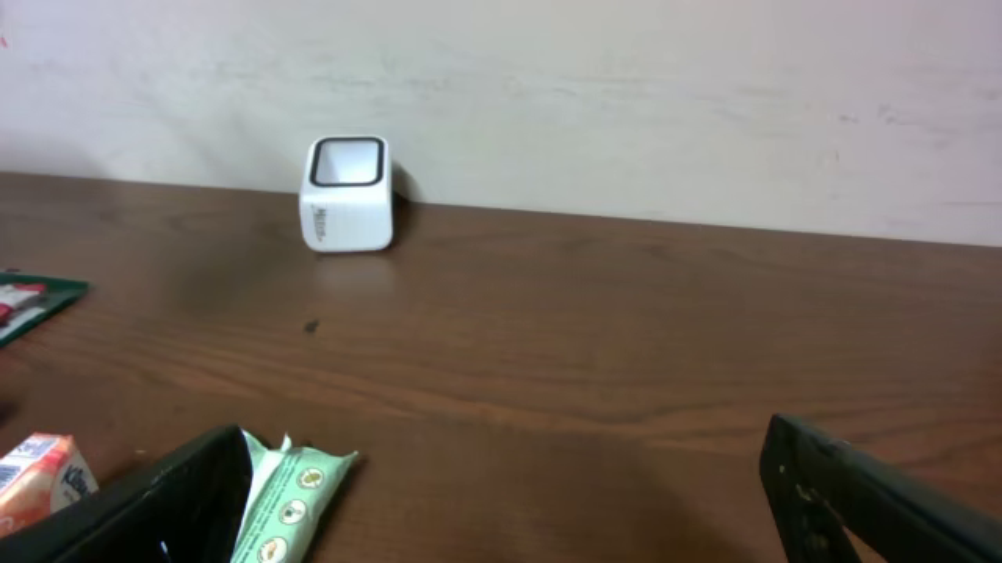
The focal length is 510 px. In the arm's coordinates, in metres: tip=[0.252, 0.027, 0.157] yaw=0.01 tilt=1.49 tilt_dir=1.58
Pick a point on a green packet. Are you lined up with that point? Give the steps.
Green packet: pixel (298, 477)
Where the gripper would land, going straight down: below the picture
Offset right in the picture ≈ -0.100 m
Offset up in the picture ≈ 0.107 m
Picture right, in the arm's axes = (cos(yaw), sin(yaw)) = (cos(0.01), sin(0.01)) = (1.000, 0.010)
Picture up, in the arm's axes = (-sin(yaw), cos(yaw)) = (-0.010, 1.000)
Move = offset right × picture right + offset up × picture up = -0.100 × (1.000, 0.010) + 0.107 × (-0.010, 1.000) = (-0.101, 0.106) m
Target = tip + move = (0.252, 0.027) + (-0.101, 0.106) = (0.151, 0.133) m
Length of the move = √((-0.101)² + 0.106²) = 0.146 m
Lined up (within 0.02 m)? 0.146 ≥ 0.02, so no
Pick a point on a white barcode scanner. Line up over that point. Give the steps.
White barcode scanner: pixel (346, 193)
Where the gripper would land, going straight down: below the picture
Offset right in the picture ≈ -0.146 m
Offset up in the picture ≈ 0.398 m
Picture right, in the arm's axes = (cos(yaw), sin(yaw)) = (cos(0.01), sin(0.01)) = (1.000, 0.010)
Picture up, in the arm's axes = (-sin(yaw), cos(yaw)) = (-0.010, 1.000)
Move = offset right × picture right + offset up × picture up = -0.146 × (1.000, 0.010) + 0.398 × (-0.010, 1.000) = (-0.150, 0.397) m
Target = tip + move = (0.252, 0.027) + (-0.150, 0.397) = (0.102, 0.424) m
Length of the move = √((-0.150)² + 0.397²) = 0.424 m
Lined up already (within 0.02 m)? 0.424 ≥ 0.02, so no
